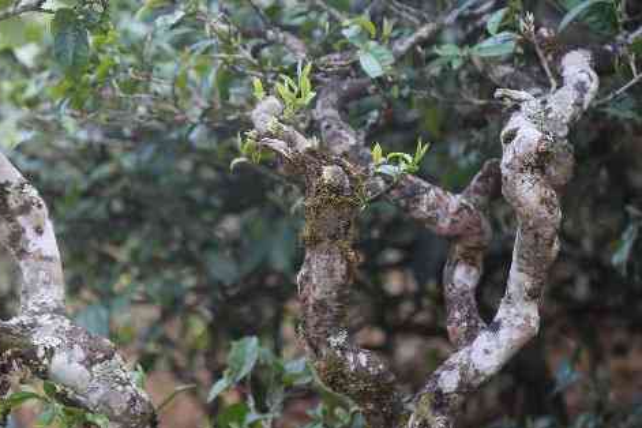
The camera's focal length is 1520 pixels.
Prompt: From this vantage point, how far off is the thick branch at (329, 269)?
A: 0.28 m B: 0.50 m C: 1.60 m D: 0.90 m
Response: C

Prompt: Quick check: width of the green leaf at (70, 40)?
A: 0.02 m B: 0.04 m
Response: B

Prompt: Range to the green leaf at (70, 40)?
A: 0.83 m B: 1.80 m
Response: B

